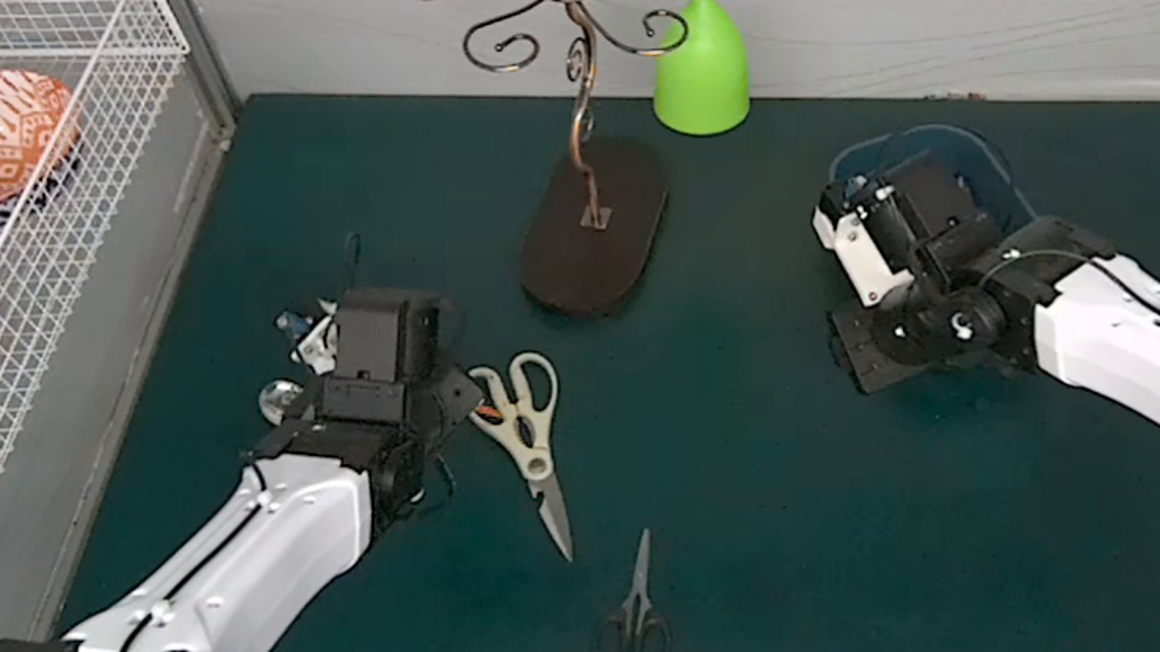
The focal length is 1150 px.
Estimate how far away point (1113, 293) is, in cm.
59.2
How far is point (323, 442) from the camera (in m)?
0.644
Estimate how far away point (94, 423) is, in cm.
103.7
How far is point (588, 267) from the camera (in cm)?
110.0
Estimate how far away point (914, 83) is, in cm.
126.4
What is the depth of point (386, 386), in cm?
69.5
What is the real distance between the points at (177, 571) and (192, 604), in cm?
3.2
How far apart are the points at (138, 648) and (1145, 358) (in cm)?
46.8
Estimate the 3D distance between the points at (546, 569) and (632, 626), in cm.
8.7
